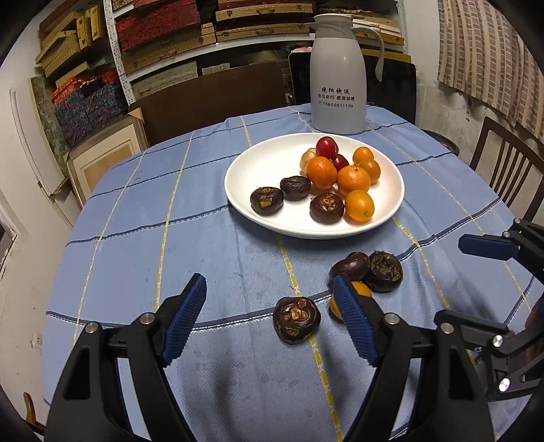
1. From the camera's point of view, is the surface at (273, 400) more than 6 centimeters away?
yes
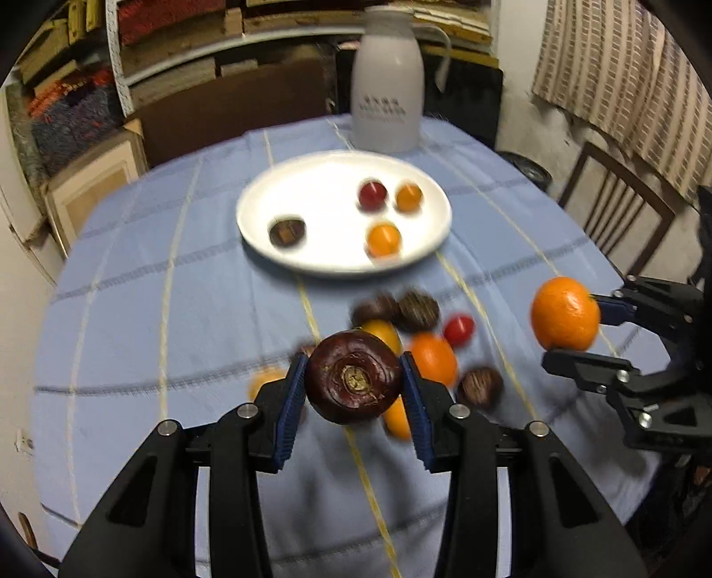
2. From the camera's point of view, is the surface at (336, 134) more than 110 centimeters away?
no
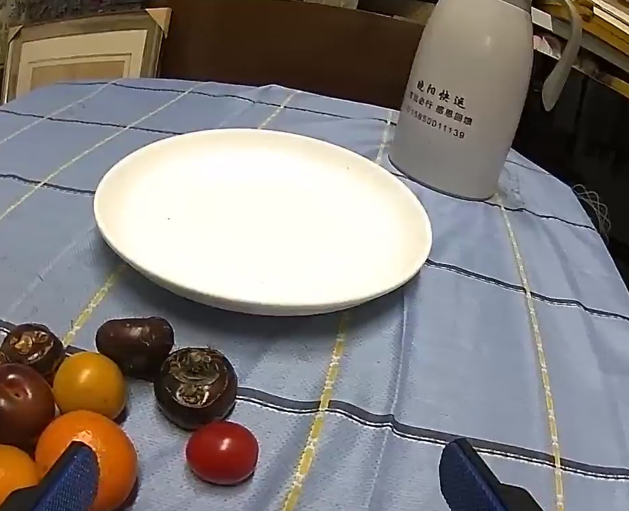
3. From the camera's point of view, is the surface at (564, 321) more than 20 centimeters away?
yes
